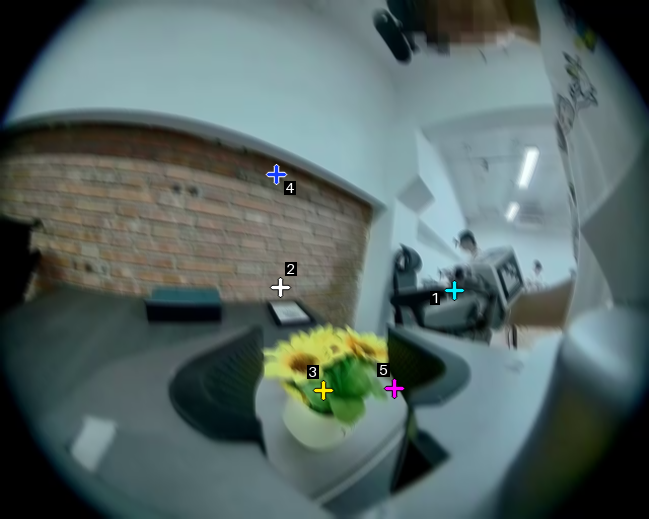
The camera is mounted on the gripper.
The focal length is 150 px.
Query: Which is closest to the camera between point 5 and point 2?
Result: point 5
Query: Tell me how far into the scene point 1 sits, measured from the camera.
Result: 19.8 centimetres
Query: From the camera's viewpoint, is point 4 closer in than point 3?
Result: no
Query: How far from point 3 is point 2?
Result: 63.0 centimetres
